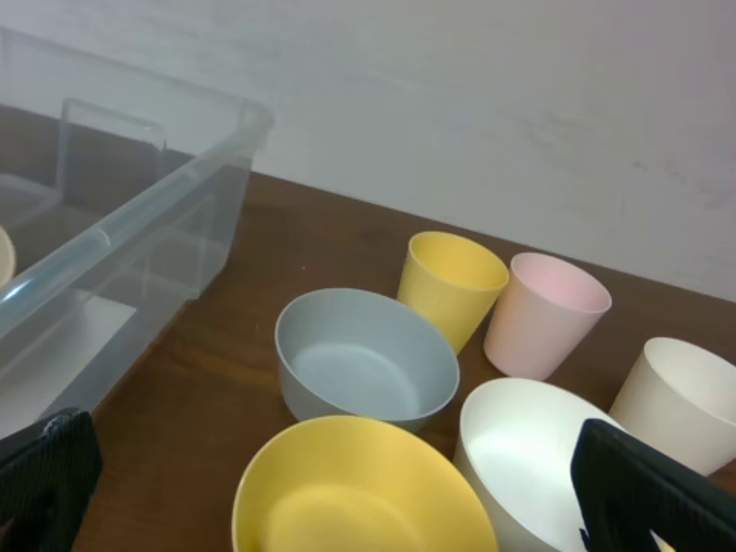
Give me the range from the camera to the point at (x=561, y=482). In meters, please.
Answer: about 0.327 m
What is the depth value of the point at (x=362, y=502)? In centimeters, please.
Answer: about 27.0 cm
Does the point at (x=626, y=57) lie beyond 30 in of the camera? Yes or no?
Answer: no
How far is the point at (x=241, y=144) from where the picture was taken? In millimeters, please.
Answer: about 315 mm
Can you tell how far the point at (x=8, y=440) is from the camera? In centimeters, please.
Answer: about 7.5 cm
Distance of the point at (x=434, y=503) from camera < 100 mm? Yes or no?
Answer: no
